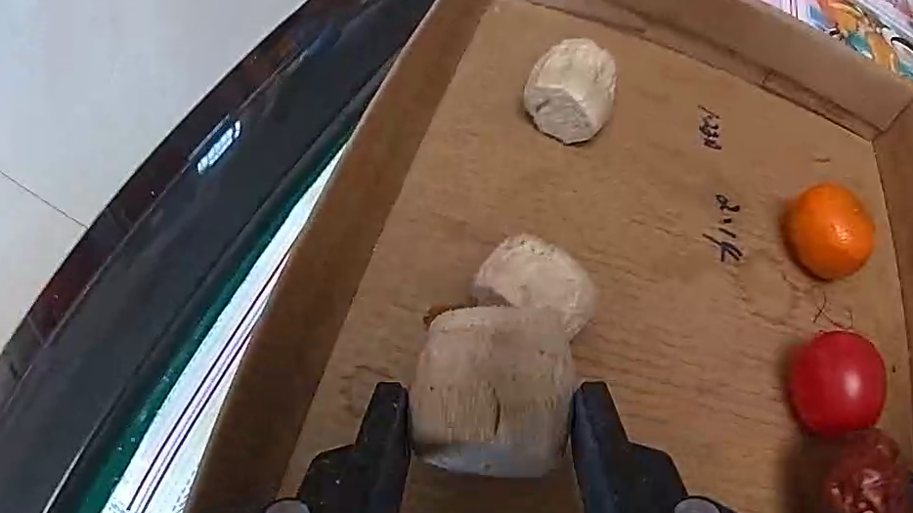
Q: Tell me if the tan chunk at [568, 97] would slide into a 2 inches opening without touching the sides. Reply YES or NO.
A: YES
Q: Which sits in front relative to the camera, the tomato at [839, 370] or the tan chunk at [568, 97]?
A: tomato
